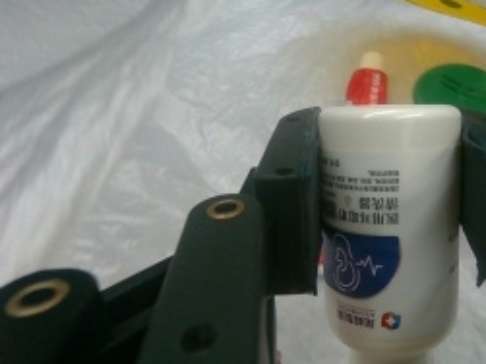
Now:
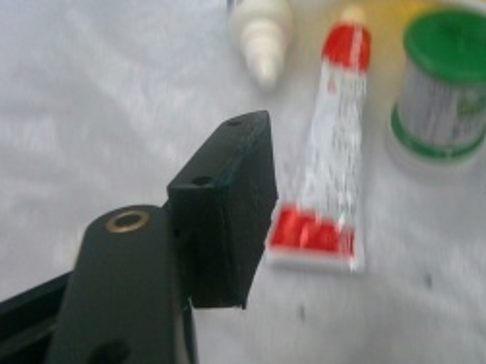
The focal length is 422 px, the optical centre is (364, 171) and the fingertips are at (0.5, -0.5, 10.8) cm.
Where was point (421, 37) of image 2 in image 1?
[428, 85]
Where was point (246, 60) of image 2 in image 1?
[282, 101]
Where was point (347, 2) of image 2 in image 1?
[366, 43]
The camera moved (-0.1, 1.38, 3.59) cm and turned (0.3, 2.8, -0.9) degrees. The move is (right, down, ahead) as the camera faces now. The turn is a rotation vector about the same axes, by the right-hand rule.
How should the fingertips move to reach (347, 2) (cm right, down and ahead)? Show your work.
Same point in image 1: (366, 43)
Lens distortion: small
Without the rotation = (366, 43) rotated by (-0.3, -2.8, 0.9) degrees = (347, 45)
Parallax in y = 45 - 2 = 43 px
Pixels from centre = 45 - 171 = -126 px
Depth = (focal length * move down - pixels from centre * move ahead) / parallax = (422 * 1.38 - (-126) * 3.59) / 43 = (582.36 - (-452.34)) / 43 = 1034.7 / 43 = 24.1 cm
Right of the camera = (x - centre x) * depth / focal length = (347 - 364) * 24.1 / 422 = -1.0 cm
Down from the camera = (y - centre y) * depth / focal length = (2 - 171) * 24.1 / 422 = -9.7 cm
Offset = (right, down, depth) - fingertips = (-1.0, -9.7, 24.1) - (0.5, -0.5, 10.8) = (-1.5, -9.2, 13.3) cm
If I closed now, would that point be between the fingertips? no
